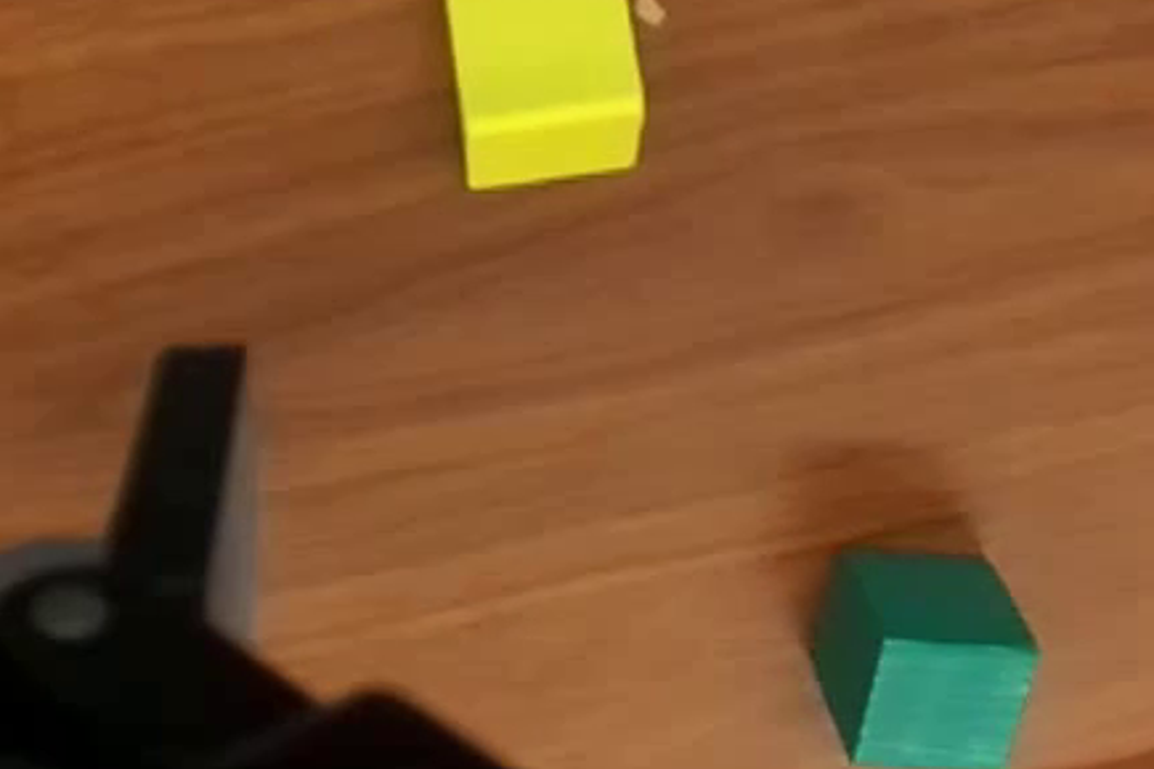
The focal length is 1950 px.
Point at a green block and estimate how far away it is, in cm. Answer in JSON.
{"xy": [924, 648], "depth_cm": 37.6}
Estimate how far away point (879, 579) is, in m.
0.387
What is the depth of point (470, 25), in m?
0.334
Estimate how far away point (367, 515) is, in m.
0.383
